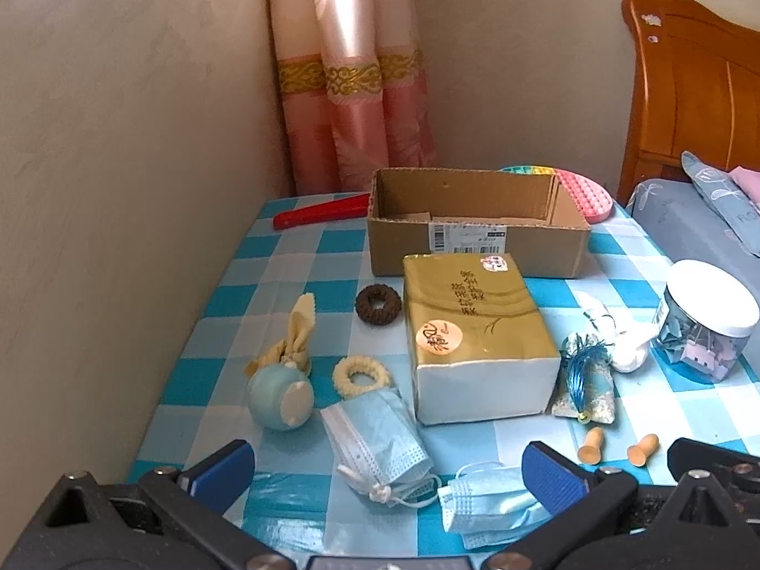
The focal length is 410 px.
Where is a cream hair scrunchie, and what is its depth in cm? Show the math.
Pixel: (361, 376)
Opposite edges: (333, 381), (385, 367)
Apparent size = sqrt((385 - 333)^2 + (381 - 367)^2) = 54 px
Real size: about 4.1 cm
Distance from the camera = focal length * real size / apparent size = 410 * 4.1 / 54 = 31.1 cm
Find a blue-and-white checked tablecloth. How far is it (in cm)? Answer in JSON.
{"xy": [306, 252], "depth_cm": 47.3}
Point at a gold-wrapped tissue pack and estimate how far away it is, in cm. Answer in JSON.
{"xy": [477, 335], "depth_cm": 26.2}
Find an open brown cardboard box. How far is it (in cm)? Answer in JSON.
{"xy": [477, 225], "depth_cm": 37.1}
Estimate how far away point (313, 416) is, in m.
0.298
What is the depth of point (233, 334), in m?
0.373
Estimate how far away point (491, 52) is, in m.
0.943
